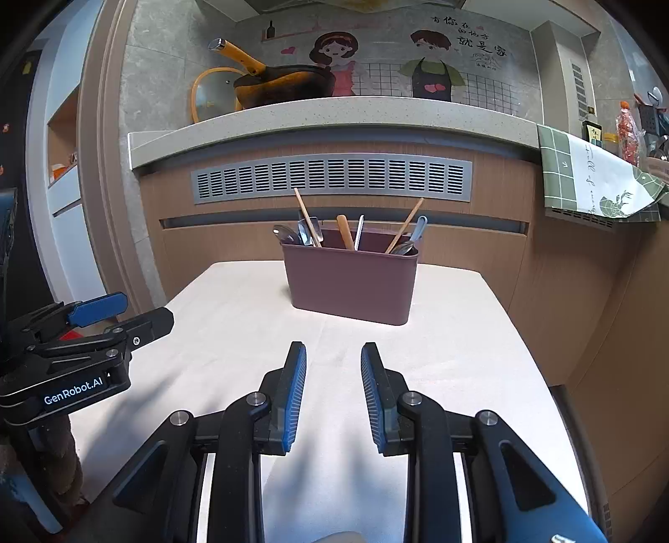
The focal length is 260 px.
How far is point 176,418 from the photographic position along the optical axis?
6.4 cm

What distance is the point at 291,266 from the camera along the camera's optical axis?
354 millimetres

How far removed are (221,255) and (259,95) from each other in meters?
0.441

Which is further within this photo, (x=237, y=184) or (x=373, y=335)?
(x=237, y=184)

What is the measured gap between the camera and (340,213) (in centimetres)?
48.6

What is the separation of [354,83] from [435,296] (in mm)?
887

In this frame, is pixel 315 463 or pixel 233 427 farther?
pixel 315 463

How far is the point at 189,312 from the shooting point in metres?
0.382

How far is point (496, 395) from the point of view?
0.217 meters

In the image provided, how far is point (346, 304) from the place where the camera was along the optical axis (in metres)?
0.350

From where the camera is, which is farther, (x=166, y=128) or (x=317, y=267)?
(x=166, y=128)

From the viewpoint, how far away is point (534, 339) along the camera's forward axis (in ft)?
1.722

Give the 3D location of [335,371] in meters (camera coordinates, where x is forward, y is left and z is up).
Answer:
(0.272, -0.003, -0.097)

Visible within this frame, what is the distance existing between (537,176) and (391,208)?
0.326 meters

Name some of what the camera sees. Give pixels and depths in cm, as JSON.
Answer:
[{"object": "metal spoons", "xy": [292, 235], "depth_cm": 37.0}, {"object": "maroon utensil caddy", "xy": [351, 284], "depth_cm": 33.2}, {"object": "thin metal handle", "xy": [359, 232], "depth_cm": 36.7}, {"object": "blue-handled spoon", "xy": [418, 227], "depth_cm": 34.0}]

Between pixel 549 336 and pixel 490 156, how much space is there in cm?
50.3

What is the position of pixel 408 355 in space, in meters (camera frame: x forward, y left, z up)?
(0.288, -0.089, -0.085)

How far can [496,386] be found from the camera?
227 millimetres
